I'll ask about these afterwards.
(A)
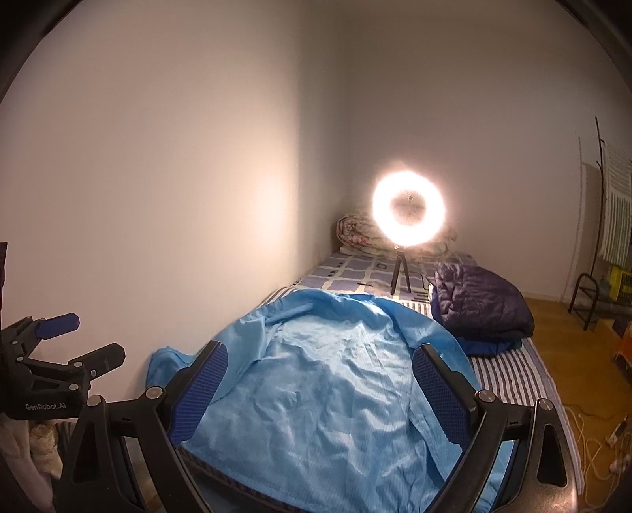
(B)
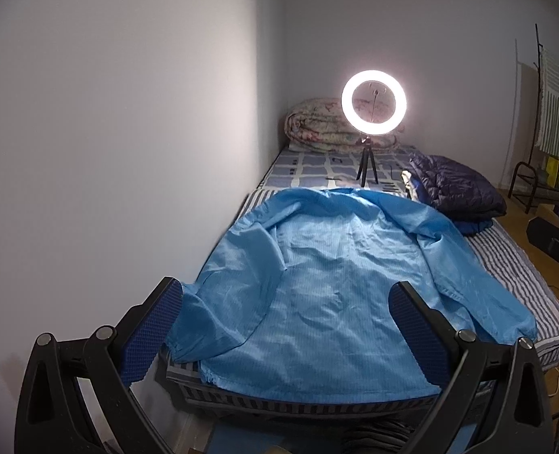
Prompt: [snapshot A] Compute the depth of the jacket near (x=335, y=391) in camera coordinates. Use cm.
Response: approximately 48.2 centimeters

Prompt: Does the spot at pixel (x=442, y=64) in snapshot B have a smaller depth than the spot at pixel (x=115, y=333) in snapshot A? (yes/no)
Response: no

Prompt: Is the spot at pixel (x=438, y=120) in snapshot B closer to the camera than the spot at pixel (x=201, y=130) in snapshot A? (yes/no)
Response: no

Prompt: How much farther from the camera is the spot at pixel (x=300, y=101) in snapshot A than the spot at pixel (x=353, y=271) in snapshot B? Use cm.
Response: 41.3 centimeters

